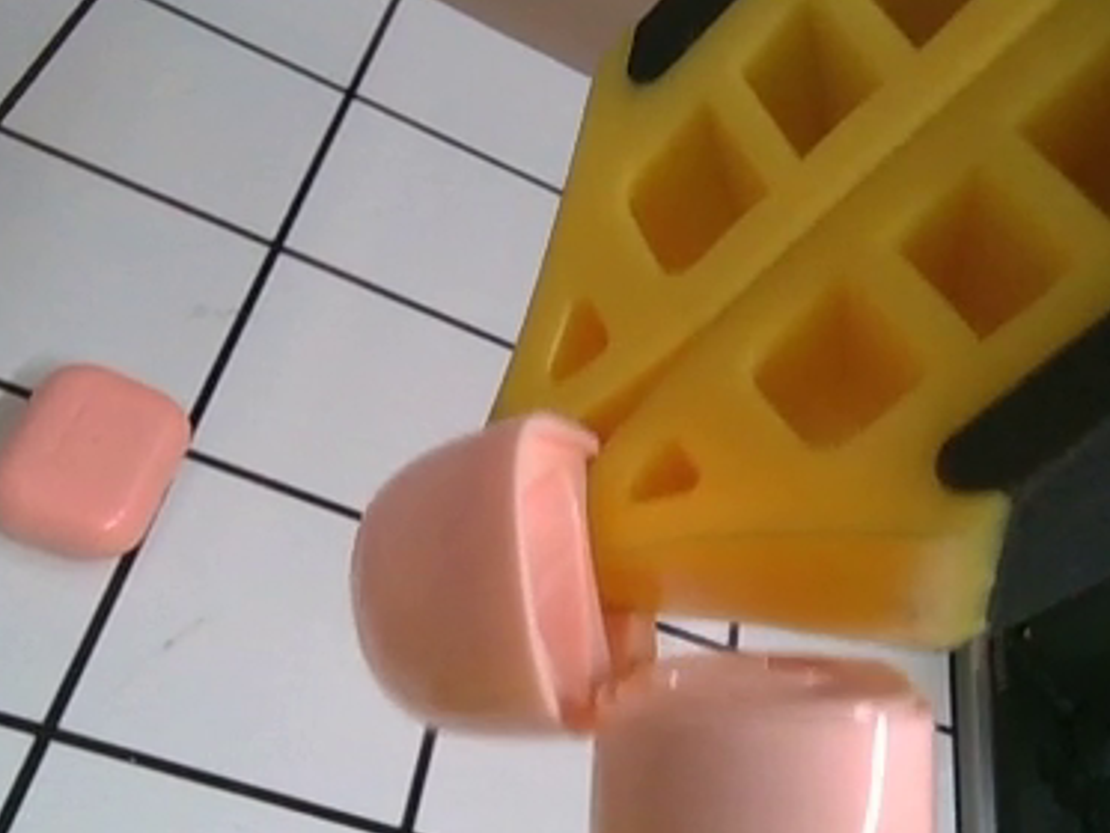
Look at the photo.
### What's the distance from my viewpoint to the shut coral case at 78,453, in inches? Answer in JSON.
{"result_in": 13}

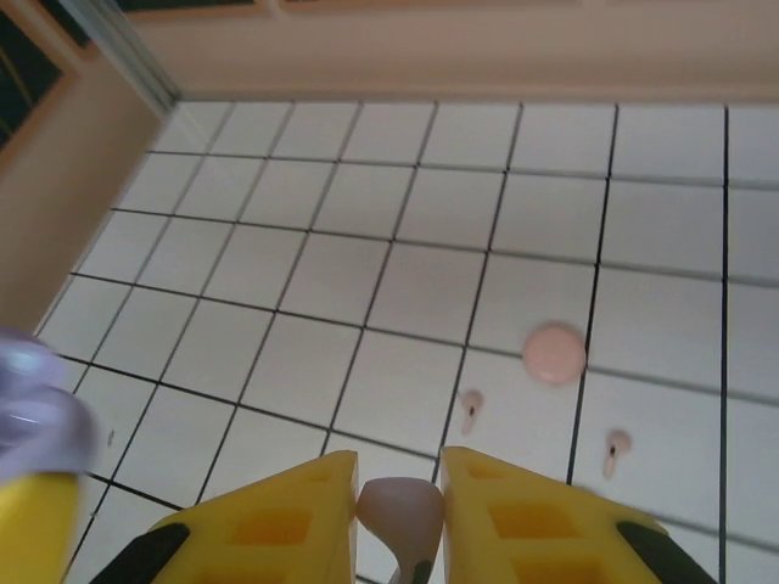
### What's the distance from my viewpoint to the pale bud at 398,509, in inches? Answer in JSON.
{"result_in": 4}

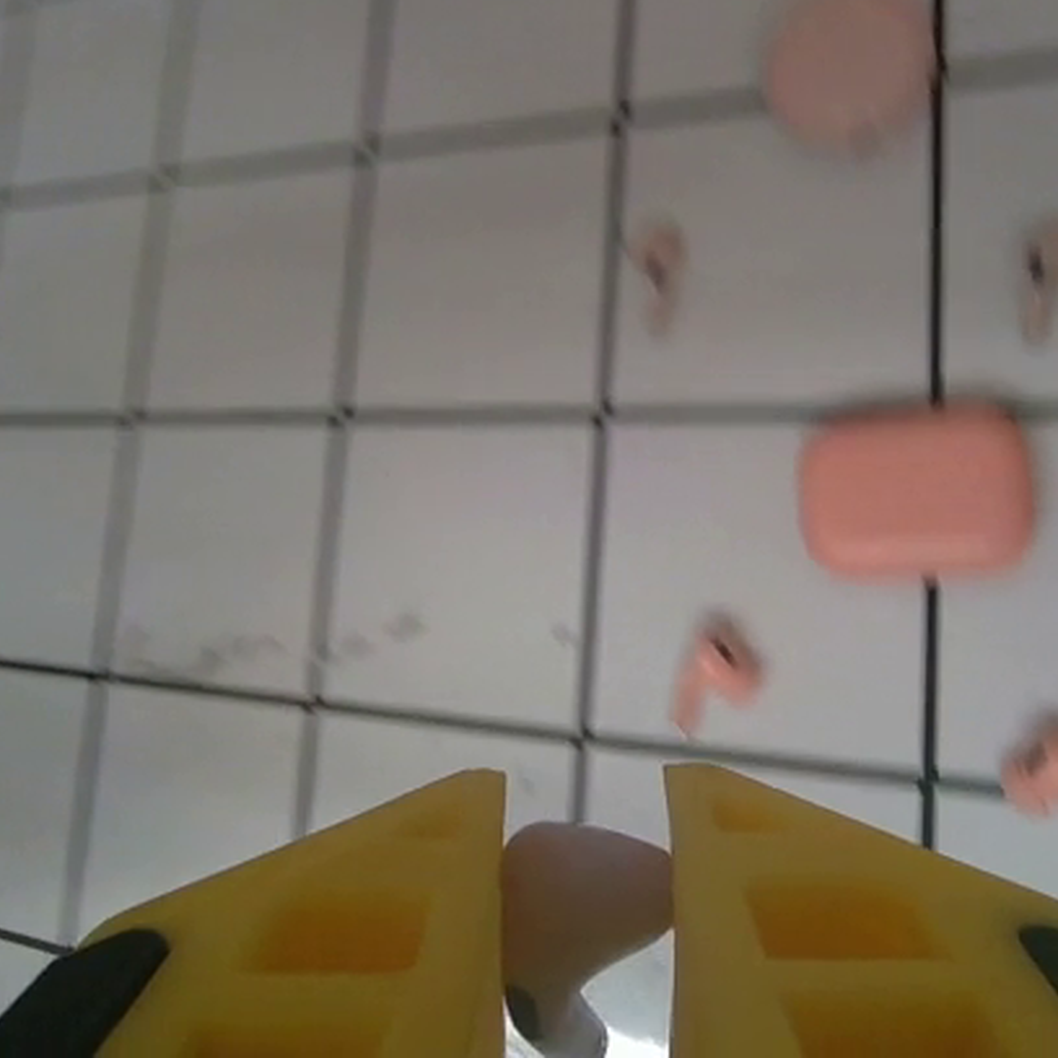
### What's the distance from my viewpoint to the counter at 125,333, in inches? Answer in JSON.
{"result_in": 16}

